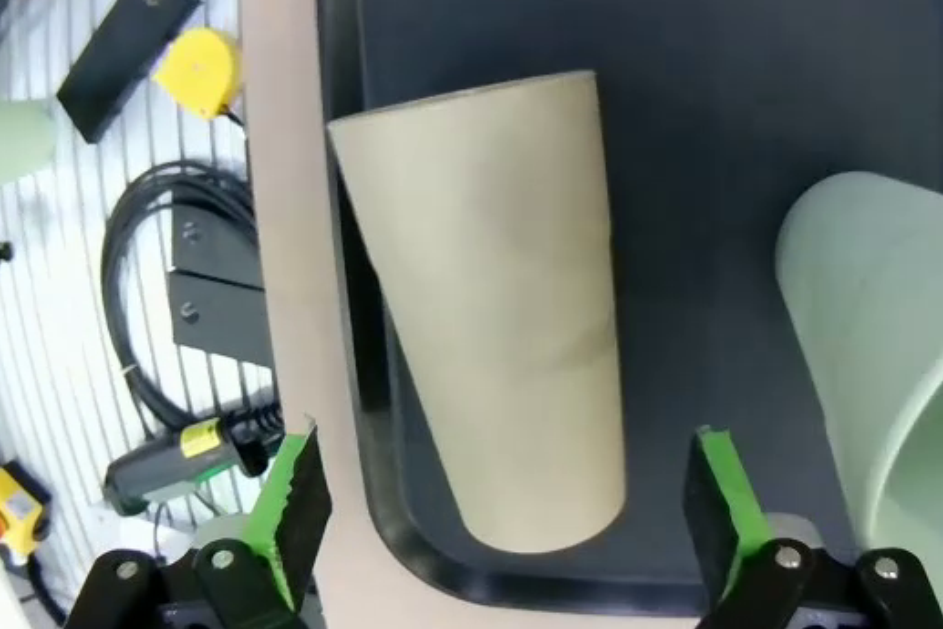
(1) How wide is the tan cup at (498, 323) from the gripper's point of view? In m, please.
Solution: Approximately 0.069 m
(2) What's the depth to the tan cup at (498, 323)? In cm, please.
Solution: Approximately 18.8 cm
